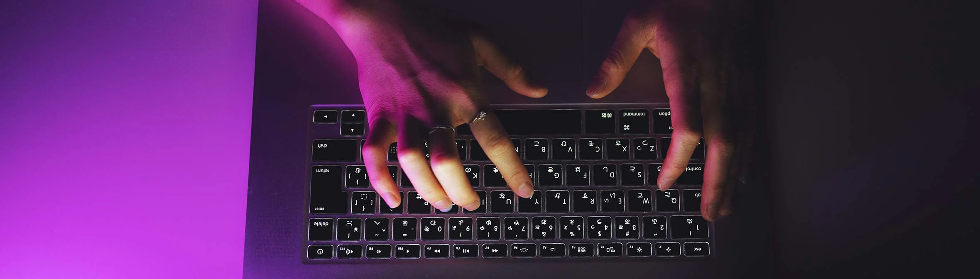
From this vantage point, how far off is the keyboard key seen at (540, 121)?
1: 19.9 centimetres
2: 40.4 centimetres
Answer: 2: 40.4 centimetres
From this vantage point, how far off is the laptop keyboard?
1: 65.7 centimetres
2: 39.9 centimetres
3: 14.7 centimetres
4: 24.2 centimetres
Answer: 2: 39.9 centimetres
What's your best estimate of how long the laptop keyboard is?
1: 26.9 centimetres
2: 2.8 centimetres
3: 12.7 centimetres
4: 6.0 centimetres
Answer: 1: 26.9 centimetres
